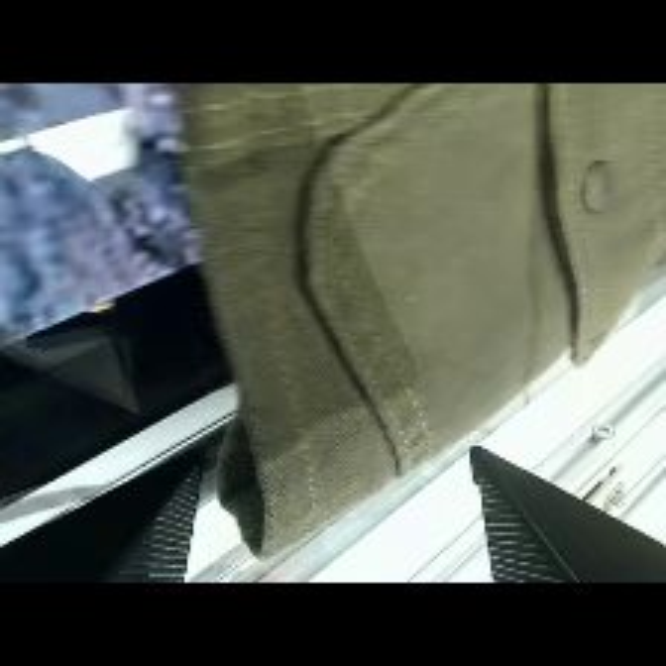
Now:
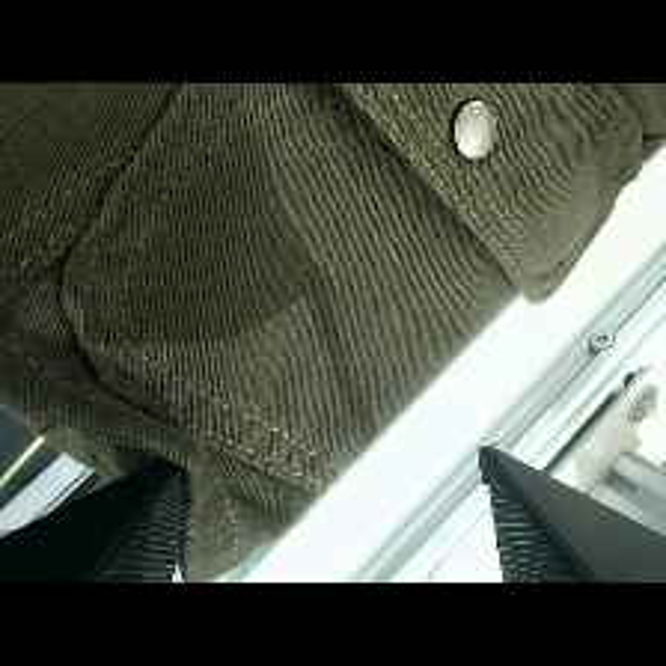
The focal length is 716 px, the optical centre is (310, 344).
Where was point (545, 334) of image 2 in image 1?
[598, 409]
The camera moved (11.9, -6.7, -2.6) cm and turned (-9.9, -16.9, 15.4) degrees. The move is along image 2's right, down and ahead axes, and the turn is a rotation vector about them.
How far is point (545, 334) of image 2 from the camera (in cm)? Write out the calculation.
In image 1: (598, 409)
Lens distortion: small
Corrected for the turn = (598, 409) rotated by (9.9, 16.9, -15.4) degrees = (879, 159)
Disparity in x = 879 - 545 = 334 px
Pixels from centre = 879 - 310 = 569 px
Depth = (focal length * move right - pixels from centre * move ahead) / disparity = (716 * 11.9 - 569 * (-2.6)) / 334 = (8520.4 - (-1479.4)) / 334 = 9999.8 / 334 = 29.9 cm
